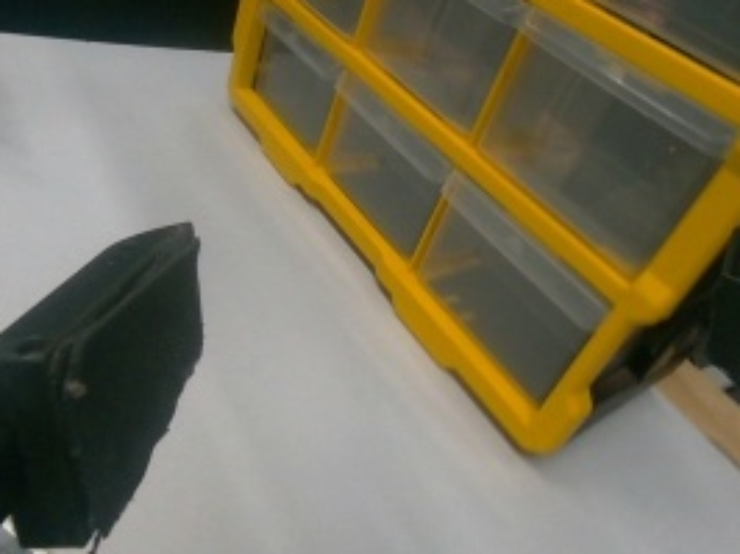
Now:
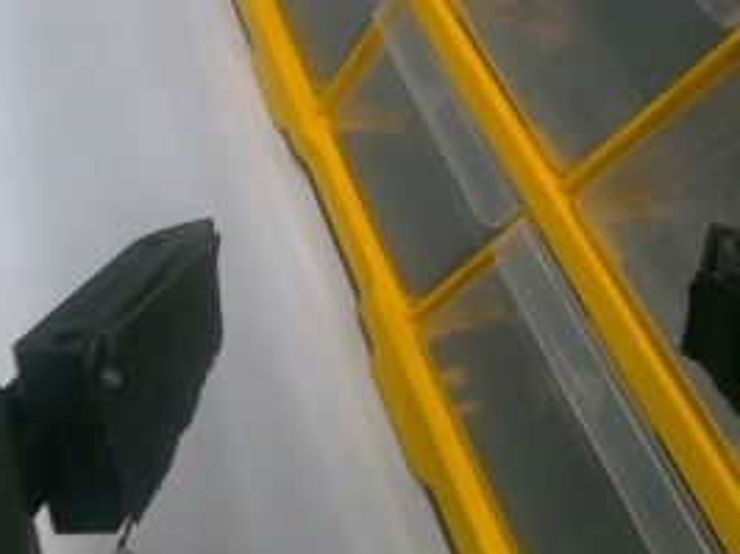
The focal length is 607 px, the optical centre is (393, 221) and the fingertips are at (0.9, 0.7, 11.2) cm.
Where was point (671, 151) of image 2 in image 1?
[527, 109]
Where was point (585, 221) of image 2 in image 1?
[489, 158]
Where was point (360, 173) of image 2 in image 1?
[354, 194]
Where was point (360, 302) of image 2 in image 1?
[375, 272]
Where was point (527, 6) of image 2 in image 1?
[434, 59]
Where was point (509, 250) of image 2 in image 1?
[453, 192]
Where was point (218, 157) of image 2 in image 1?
[257, 209]
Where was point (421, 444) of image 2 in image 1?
[441, 344]
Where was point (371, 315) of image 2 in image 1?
[385, 275]
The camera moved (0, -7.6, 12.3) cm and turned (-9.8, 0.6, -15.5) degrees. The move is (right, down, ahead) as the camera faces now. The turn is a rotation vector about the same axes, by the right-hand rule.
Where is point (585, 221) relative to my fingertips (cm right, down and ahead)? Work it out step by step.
Match in image 1: (489, 158)
Lens distortion: small
With the camera's turn undone = (489, 158) rotated by (9.8, -0.6, 15.5) degrees = (513, 80)
Parallax in y = 80 − 221 = -141 px
Pixels from centre = 80 − 221 = -141 px
Depth = (focal length × move down − pixels from centre × move ahead) / parallax = (607 × (-7.6) − (-141) × 12.3) / (-141) = (-4613.2 − (-1734.3)) / (-141) = -2878.9 / (-141) = 20.4 cm
Right of the camera = (x − centre x) × depth / focal length = (585 − 393) × 20.4 / 607 = 6.5 cm
Down from the camera = (y − centre y) × depth / focal length = (221 − 221) × 20.4 / 607 = 0.0 cm
From the fingertips = (right, down, depth) − fingertips = (6.5, 0.0, 20.4) − (0.9, 0.7, 11.2) = (5.6, -0.7, 9.2) cm
Between the fingers? no
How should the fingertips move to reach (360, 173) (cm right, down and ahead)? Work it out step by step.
Match in image 1: (354, 194)
Lens distortion: small
With the camera's turn undone = (354, 194) rotated by (9.8, -0.6, 15.5) degrees = (370, 79)
Parallax in y = 79 − 173 = -94 px
Pixels from centre = 79 − 221 = -142 px
Depth = (focal length × move down − pixels from centre × move ahead) / parallax = (607 × (-7.6) − (-142) × 12.3) / (-94) = (-4613.2 − (-1746.6)) / (-94) = -2866.6 / (-94) = 30.5 cm
Right of the camera = (x − centre x) × depth / focal length = (360 − 393) × 30.5 / 607 = -1.7 cm
Down from the camera = (y − centre y) × depth / focal length = (173 − 221) × 30.5 / 607 = -2.4 cm
From the fingertips = (right, down, depth) − fingertips = (-1.7, -2.4, 30.5) − (0.9, 0.7, 11.2) = (-2.6, -3.1, 19.3) cm
Between the fingers? no
